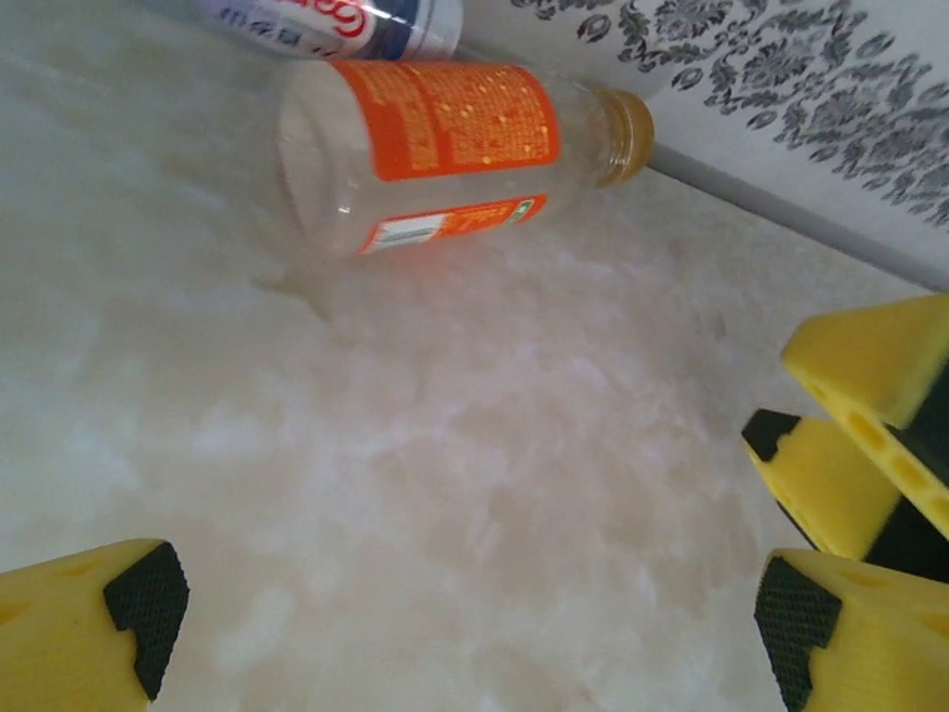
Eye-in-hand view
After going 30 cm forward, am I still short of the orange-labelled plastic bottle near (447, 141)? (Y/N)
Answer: N.
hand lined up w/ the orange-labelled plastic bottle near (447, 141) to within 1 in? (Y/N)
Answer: N.
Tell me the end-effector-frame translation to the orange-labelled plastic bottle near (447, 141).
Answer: Left: 0.7 cm, up: 5.4 cm, forward: 11.7 cm.
